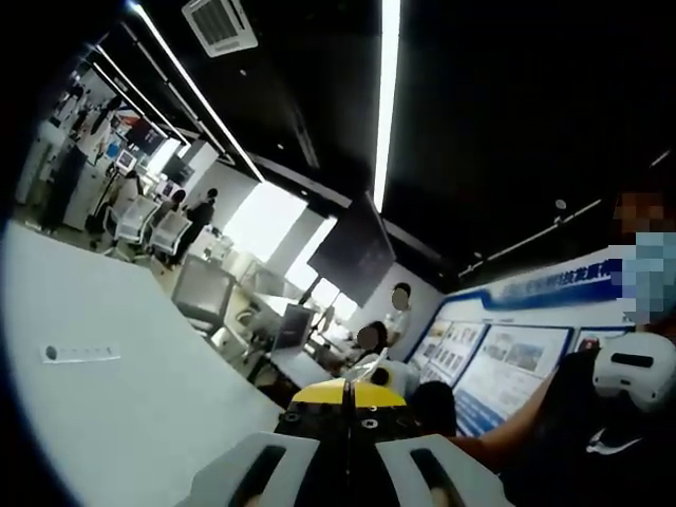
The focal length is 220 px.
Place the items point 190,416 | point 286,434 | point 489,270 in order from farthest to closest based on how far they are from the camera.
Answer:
point 489,270
point 190,416
point 286,434

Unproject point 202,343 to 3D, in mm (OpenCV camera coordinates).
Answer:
(-587, 275, 720)

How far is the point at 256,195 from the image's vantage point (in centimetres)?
492.0

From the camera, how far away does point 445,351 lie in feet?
9.043

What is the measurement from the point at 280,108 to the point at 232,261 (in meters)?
2.965

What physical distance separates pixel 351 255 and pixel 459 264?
10.936 ft

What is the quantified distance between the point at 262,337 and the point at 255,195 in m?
4.082

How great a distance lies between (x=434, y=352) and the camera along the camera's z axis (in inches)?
120.75

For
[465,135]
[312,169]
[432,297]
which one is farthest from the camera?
[432,297]

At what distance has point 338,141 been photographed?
8.975ft

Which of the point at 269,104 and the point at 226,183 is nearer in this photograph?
the point at 269,104

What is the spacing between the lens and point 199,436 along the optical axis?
0.333 meters

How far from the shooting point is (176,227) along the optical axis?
2159 mm

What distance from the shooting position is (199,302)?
116.6cm

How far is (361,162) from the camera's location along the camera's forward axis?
296.2 centimetres

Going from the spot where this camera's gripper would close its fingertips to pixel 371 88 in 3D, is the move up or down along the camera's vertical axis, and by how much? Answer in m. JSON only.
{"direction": "up", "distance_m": 1.846}

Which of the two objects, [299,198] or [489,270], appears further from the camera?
[299,198]

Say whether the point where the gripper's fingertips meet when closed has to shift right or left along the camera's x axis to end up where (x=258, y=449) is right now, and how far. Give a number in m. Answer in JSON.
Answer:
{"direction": "left", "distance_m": 0.025}

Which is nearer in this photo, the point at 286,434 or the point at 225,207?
the point at 286,434

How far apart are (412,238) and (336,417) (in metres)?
3.851

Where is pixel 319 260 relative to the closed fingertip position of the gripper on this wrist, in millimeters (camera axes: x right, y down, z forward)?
(-102, -101, 651)

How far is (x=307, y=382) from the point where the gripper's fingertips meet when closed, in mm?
827

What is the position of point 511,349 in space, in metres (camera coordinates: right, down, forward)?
(1.392, 0.637, 1.471)

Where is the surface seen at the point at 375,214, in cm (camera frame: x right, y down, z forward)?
(10.6, -24.4, 88.8)

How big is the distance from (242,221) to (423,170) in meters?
4.213

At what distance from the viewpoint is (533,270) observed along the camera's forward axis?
5.776 feet

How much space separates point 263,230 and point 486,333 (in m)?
4.713
